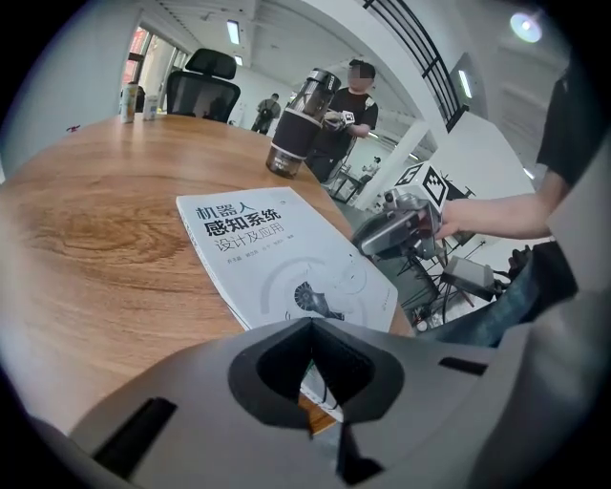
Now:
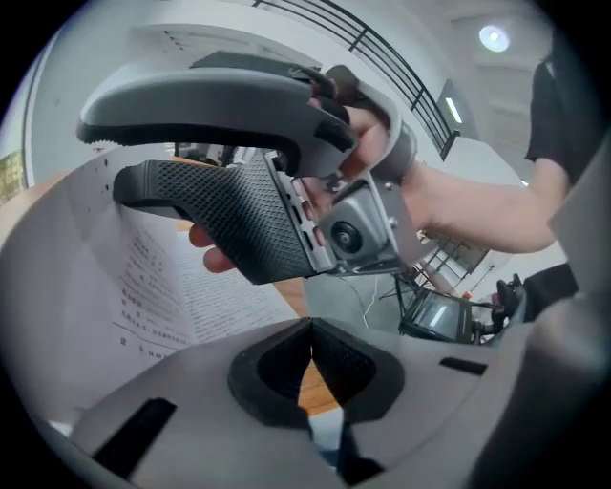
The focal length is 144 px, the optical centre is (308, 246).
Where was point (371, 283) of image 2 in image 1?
hidden
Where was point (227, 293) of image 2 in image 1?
[329, 257]
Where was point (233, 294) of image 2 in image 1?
[333, 257]
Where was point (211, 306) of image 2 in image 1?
[324, 272]
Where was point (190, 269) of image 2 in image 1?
[282, 236]
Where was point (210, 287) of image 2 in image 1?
[312, 252]
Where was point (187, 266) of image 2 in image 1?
[277, 233]
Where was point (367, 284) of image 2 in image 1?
hidden
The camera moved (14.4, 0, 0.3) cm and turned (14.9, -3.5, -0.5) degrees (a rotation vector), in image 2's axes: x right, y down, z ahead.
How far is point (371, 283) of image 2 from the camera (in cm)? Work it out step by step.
Match in image 1: hidden, so can't triangulate
Estimated depth ≈ 217.5 cm
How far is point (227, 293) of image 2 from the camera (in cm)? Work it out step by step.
Match in image 1: (329, 257)
Lens distortion: too large to triangulate
Estimated depth ≈ 17.1 cm
